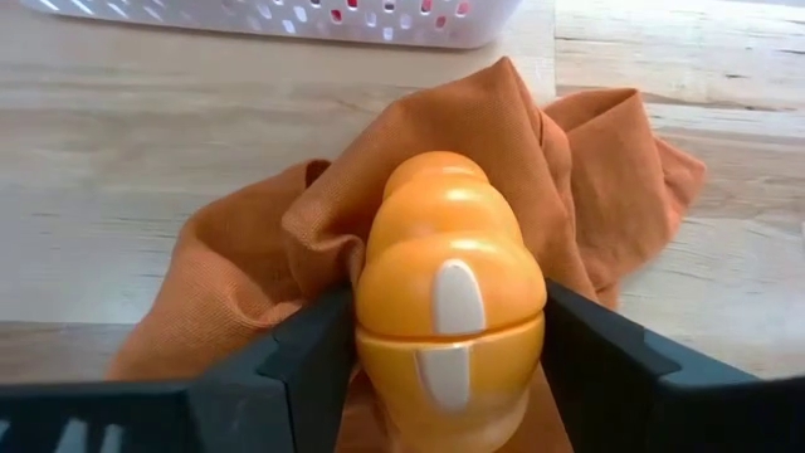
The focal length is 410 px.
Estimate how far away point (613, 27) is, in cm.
16.0
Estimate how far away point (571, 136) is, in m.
0.137
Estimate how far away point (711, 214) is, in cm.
15.4
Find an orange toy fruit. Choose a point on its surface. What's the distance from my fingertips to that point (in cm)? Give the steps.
Where the fingertips would meet: pixel (451, 296), depth ≈ 10.9 cm
Orange toy fruit: pixel (449, 302), depth ≈ 7.8 cm
Forward = object depth - fingertip depth = 7.8 - 10.9 = -3.1 cm
Right of the fingertips ≈ -0.3 cm
Down from the fingertips ≈ -0.4 cm
Straight-line distance = √(forward² + right² + down²) = √((-3.1)² + (-0.3)² + (-0.4)²) = 3.1 cm
